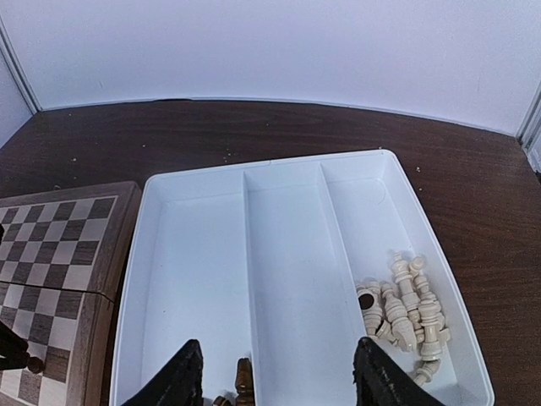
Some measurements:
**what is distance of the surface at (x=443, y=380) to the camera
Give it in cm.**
17.1

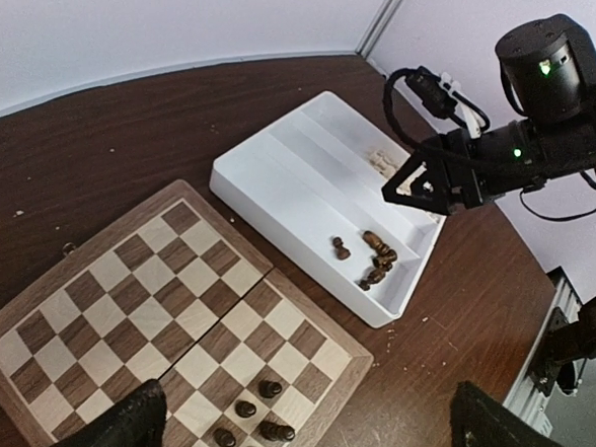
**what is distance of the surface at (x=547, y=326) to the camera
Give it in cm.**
49.3

